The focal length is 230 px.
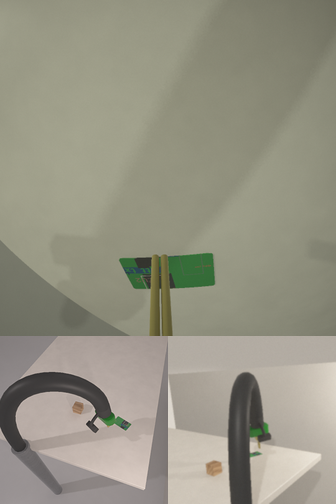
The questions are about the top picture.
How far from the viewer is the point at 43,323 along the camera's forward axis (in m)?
0.457

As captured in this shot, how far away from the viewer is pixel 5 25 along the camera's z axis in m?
0.103

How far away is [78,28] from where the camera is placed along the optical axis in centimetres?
10.7

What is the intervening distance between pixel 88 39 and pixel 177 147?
8.5 centimetres

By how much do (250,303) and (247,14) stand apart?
11.22 inches

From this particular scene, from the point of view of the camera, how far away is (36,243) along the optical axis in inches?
7.90

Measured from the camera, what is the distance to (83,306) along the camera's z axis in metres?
0.262

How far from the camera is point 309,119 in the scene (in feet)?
0.406

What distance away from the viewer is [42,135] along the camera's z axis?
141 millimetres

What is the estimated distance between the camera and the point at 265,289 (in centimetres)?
21.3

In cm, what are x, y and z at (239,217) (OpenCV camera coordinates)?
(5.4, 3.8, 16.4)

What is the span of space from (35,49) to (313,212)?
0.771ft

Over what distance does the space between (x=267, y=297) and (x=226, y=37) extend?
266 millimetres

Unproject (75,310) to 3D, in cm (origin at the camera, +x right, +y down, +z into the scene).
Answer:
(-28.7, 44.6, 57.6)

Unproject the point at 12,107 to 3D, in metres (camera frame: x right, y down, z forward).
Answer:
(-0.110, -0.043, 0.132)

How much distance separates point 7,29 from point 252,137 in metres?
0.177

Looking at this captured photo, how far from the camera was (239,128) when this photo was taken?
0.131 meters
